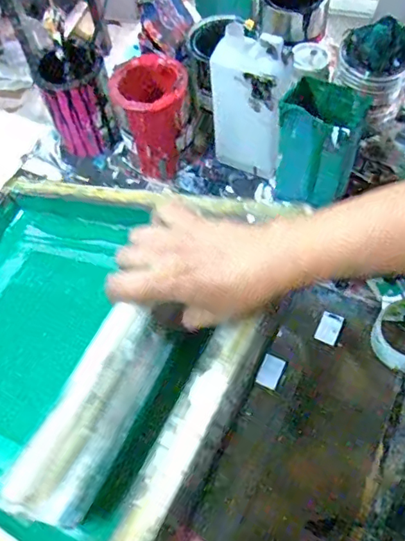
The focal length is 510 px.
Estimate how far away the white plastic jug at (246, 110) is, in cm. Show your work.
Endpoints: (265, 33), (238, 170)
Actual size ≈ 19.2 cm
Apparent size = √((265 − 238)² + (170 − 33)²) = 140 px
Distance from the camera = focal length × actual size / apparent size = 510 × 19.2 / 140 = 69.9 cm
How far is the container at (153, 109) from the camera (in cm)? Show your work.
Endpoints: (153, 53), (153, 179)
Actual size ≈ 18.8 cm
Apparent size = 179 − 53 = 126 px
Distance from the camera = focal length × actual size / apparent size = 510 × 18.8 / 126 = 76.1 cm
